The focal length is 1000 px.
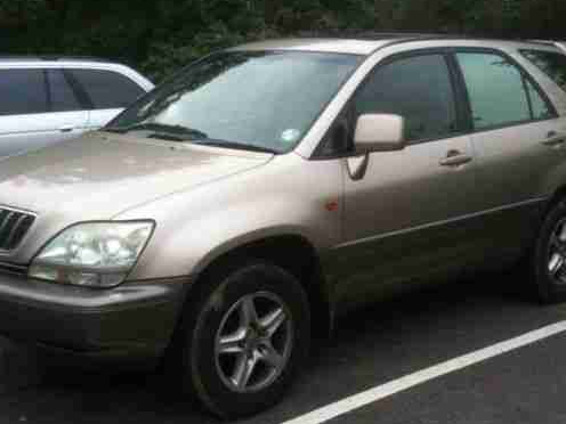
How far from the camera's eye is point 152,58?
14991mm

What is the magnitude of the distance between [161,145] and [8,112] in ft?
14.1

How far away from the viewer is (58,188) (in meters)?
4.40

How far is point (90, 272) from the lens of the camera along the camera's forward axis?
4.03 meters

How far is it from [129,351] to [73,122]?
17.8 ft

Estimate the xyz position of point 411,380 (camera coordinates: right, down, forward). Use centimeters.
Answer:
(66, 86, 510)

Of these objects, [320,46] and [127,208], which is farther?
[320,46]

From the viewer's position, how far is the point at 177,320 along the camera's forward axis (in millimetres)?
4215

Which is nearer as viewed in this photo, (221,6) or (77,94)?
(77,94)

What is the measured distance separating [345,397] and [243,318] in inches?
30.1

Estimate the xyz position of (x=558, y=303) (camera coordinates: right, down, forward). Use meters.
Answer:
(1.78, 0.59, 6.45)

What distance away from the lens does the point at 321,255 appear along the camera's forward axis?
4.72 metres

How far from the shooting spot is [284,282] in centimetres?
457

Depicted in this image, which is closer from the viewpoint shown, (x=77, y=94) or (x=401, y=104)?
(x=401, y=104)

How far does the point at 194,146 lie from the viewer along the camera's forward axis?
4919mm

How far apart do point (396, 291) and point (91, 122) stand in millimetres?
4803

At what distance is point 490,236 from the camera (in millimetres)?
5707

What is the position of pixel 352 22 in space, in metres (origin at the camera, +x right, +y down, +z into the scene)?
(0.99, -2.71, 14.43)

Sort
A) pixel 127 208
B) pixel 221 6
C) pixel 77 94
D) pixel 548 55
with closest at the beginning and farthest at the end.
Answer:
pixel 127 208, pixel 548 55, pixel 77 94, pixel 221 6

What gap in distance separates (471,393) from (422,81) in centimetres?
172

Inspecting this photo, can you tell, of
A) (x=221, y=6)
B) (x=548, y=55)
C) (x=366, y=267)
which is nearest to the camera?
(x=366, y=267)

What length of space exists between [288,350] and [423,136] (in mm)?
1444

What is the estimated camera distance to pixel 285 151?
15.6ft
